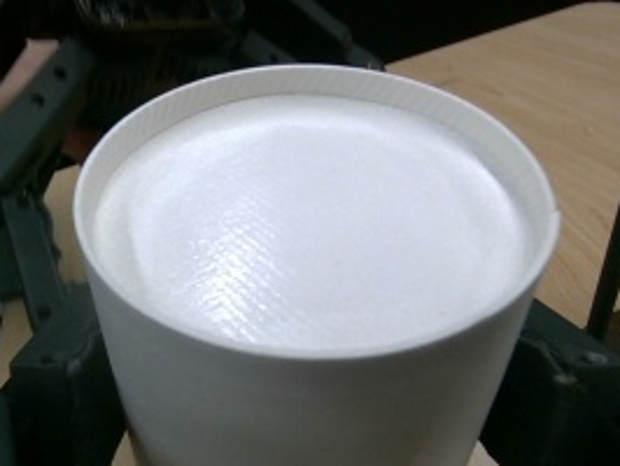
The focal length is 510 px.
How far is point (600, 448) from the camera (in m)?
0.068
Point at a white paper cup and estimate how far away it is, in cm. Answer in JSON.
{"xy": [318, 217], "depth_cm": 6.5}
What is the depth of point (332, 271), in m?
0.060
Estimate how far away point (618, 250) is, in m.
0.156
